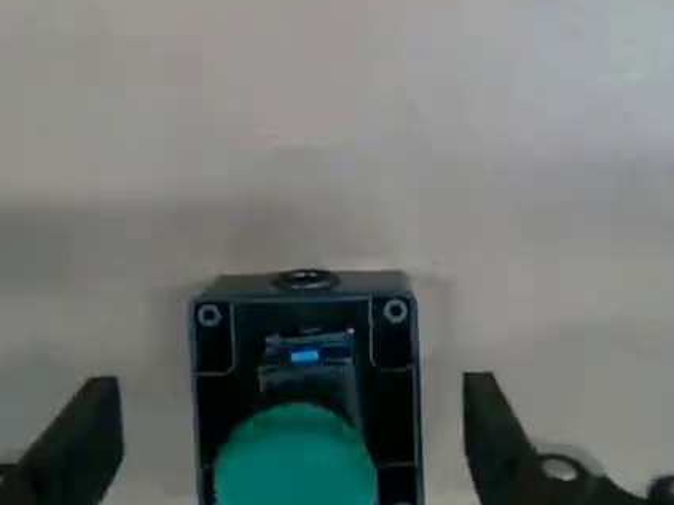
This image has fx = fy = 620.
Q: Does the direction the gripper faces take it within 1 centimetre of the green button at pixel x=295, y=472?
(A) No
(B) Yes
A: A
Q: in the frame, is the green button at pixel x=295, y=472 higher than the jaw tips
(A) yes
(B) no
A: B
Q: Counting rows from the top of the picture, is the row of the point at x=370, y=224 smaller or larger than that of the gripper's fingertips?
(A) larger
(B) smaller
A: B
